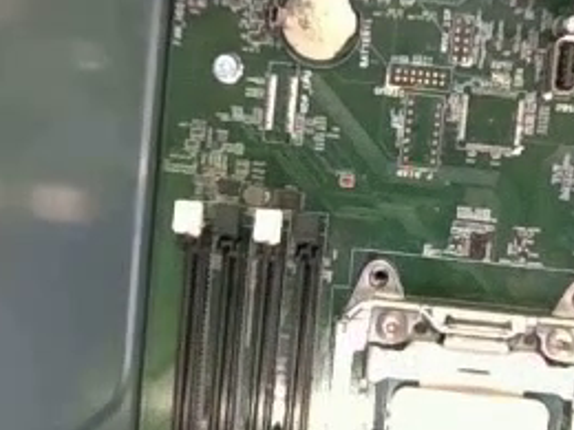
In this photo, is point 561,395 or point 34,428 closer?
point 34,428

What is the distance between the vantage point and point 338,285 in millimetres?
245

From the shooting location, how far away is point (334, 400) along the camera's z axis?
0.244 metres

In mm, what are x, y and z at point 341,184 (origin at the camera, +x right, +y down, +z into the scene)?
(15, -8, 243)

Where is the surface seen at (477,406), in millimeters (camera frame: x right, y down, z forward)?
(52, 52, 233)

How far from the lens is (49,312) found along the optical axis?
19.4cm

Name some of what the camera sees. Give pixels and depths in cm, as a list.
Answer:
- green motherboard (489, 170): 23.7 cm
- coin battery (314, 27): 23.5 cm

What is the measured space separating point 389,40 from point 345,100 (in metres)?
0.020

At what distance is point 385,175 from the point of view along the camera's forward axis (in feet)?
0.791

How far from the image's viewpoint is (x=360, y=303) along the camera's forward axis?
9.46 inches

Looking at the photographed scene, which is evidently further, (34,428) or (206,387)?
(206,387)

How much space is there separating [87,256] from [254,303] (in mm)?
51

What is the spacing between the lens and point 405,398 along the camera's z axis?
235mm

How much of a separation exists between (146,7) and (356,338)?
10.3 centimetres

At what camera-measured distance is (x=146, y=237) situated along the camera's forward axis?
0.249 meters

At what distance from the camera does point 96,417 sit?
226 millimetres

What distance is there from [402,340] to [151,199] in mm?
79

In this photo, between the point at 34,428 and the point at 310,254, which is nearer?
the point at 34,428
